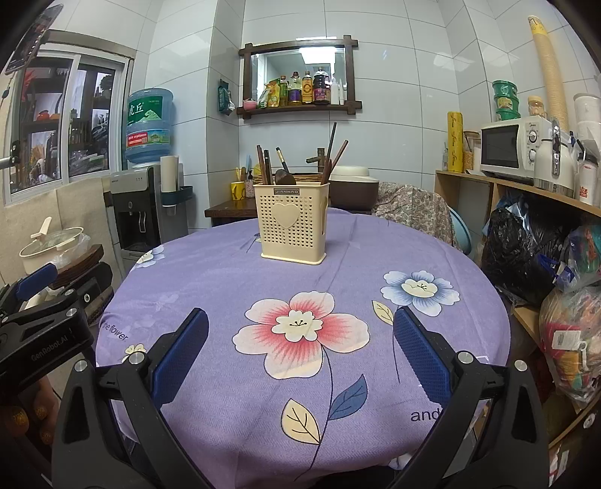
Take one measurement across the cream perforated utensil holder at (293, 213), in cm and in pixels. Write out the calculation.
Physical size ≈ 13.6 cm
Edges: (258, 220), (325, 224)
Apparent size = √((325 - 258)² + (224 - 220)²) = 67 px
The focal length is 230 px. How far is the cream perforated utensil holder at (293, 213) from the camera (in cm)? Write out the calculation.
Distance = focal length · physical size / apparent size = 230 · 13.6 / 67 = 46.7 cm
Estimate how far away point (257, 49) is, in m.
1.107
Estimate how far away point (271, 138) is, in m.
1.345
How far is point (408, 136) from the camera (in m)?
1.210
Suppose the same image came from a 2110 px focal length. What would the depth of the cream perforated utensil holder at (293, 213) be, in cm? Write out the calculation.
Distance = focal length · physical size / apparent size = 2110 · 13.6 / 67 = 428.3 cm
